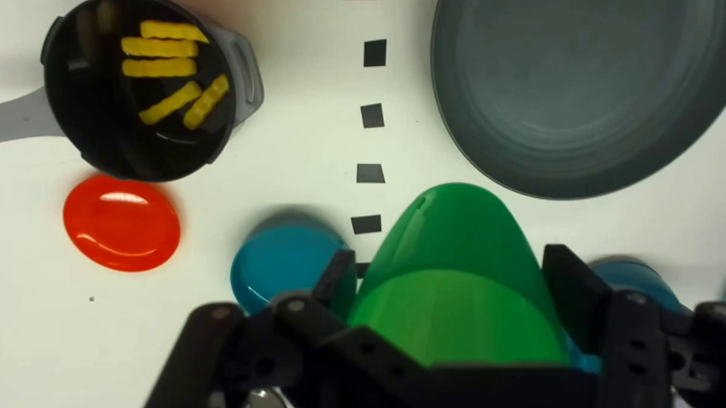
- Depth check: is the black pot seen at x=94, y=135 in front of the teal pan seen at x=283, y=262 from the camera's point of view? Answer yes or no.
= Yes.
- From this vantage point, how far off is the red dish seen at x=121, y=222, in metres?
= 0.388
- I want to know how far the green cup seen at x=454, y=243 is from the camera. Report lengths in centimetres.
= 15.0
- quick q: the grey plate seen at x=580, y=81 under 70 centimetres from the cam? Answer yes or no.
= Yes.
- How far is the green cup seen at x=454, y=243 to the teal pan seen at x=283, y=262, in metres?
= 0.290
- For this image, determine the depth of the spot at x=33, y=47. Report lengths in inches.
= 13.2
